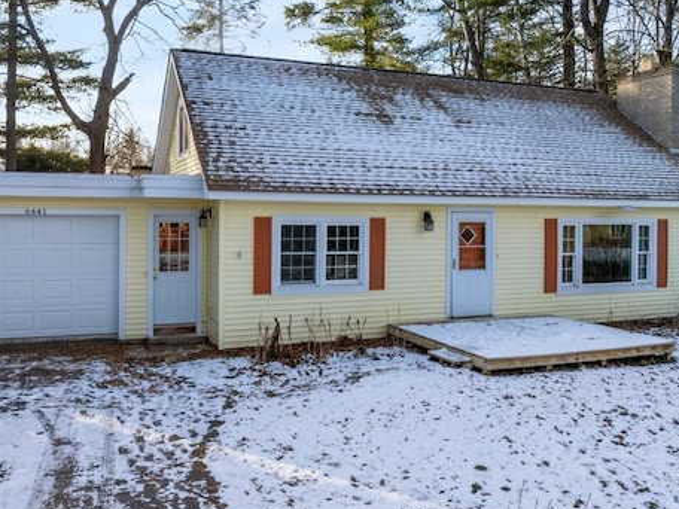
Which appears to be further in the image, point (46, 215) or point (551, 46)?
point (551, 46)

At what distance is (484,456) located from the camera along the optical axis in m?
5.47

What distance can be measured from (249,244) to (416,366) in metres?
3.22

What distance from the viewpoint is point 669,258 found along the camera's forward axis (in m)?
12.6

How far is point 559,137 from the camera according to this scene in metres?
13.1

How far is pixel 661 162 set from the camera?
13307 millimetres

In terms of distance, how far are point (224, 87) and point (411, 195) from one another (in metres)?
4.33

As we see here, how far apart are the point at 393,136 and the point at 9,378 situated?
7.57m

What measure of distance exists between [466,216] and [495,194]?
0.64 meters

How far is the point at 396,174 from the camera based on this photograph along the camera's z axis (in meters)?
10.4

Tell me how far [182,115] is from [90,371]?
6.16m

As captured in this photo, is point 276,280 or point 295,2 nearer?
point 276,280

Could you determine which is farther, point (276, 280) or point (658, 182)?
point (658, 182)

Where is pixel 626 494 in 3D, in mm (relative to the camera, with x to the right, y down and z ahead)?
(2269, 1899, 4812)

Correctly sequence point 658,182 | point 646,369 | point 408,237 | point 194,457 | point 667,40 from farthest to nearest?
point 667,40
point 658,182
point 408,237
point 646,369
point 194,457

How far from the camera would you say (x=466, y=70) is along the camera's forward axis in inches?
924

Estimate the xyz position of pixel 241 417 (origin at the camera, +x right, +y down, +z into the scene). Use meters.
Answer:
(-1.04, 1.74, 6.41)

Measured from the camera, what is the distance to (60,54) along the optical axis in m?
17.5

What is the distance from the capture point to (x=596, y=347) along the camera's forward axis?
8951 mm

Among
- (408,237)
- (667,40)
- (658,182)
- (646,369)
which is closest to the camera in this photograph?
(646,369)

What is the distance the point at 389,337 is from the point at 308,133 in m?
3.95

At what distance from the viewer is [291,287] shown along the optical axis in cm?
973

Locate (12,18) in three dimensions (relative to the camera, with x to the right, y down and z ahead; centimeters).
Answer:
(-978, -706, 1735)
